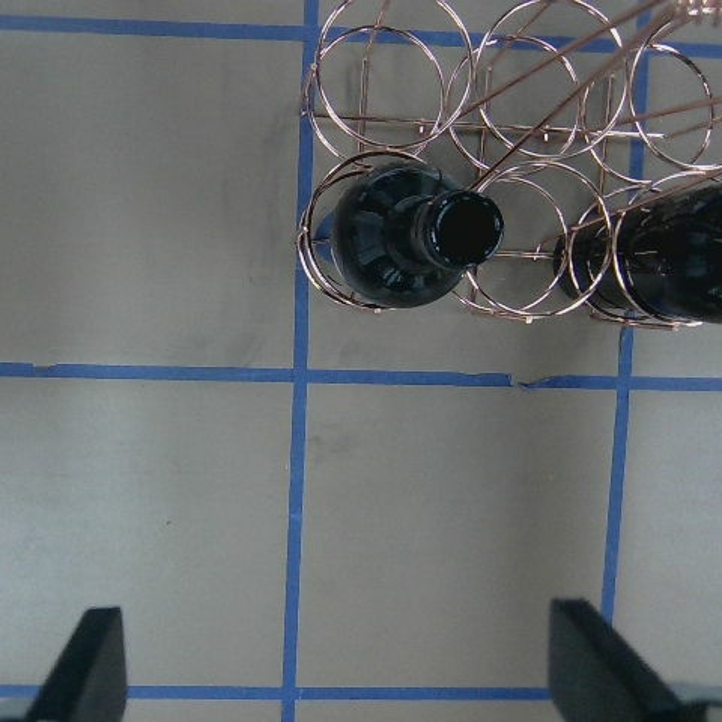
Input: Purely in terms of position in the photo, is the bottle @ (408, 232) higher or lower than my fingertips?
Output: higher
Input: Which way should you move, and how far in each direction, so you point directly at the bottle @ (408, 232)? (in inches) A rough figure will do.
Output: right by 2 in / up by 4 in
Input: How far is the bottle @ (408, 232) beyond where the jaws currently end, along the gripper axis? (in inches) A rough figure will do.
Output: 5 in
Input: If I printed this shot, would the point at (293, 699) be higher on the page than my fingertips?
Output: no
